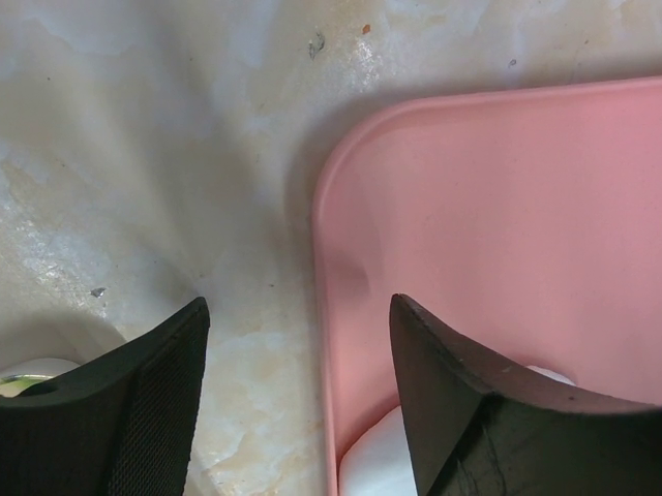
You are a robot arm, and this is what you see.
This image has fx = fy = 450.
Question: How far off is the surface at (536, 392) from whoever took this picture?
A: 0.05 m
B: 0.03 m
C: 0.07 m
Answer: C

Question: Of the two, the surface at (503, 55) and the surface at (551, 359), which is closest to the camera?
A: the surface at (551, 359)
B: the surface at (503, 55)
Answer: B

Question: Camera distance of the surface at (288, 144)?
A: 0.47 m
B: 0.88 m
C: 0.14 m
D: 0.25 m
Answer: C

Question: Straight-line distance, the surface at (551, 359) to the surface at (288, 144)?
A: 0.16 m
B: 0.05 m
C: 0.28 m
D: 0.09 m
Answer: A

Question: How far from the camera would you say the surface at (451, 112) is?
A: 0.26 m
B: 0.15 m
C: 0.08 m
D: 0.05 m
Answer: B

Question: Is the surface at (302, 224) more than 0.2 m from where the picture was taken?
A: No
B: Yes
Answer: A

Question: Distance of the surface at (127, 267) from the lens?
A: 0.08 m
B: 0.14 m
C: 0.43 m
D: 0.24 m
Answer: B

